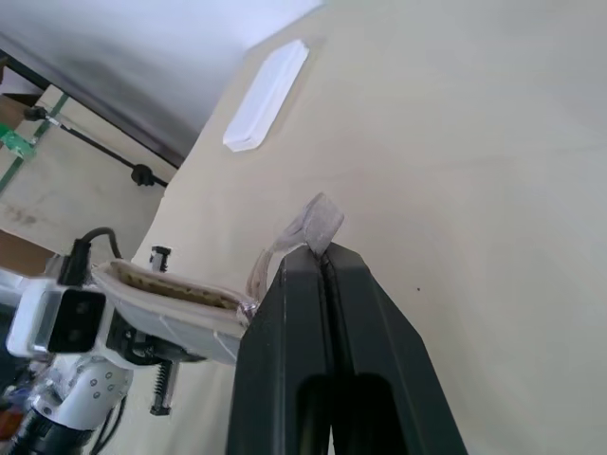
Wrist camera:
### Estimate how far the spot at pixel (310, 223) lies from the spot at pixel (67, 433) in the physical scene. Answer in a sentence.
The vector from the spot at pixel (67, 433) to the spot at pixel (310, 223) has a length of 32.6cm.

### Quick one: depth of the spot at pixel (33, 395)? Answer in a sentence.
The camera is separated from the spot at pixel (33, 395) by 29.9cm.

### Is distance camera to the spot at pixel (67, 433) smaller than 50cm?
Yes.

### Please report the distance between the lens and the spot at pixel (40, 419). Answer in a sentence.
The z-distance from the camera to the spot at pixel (40, 419) is 29.3cm.

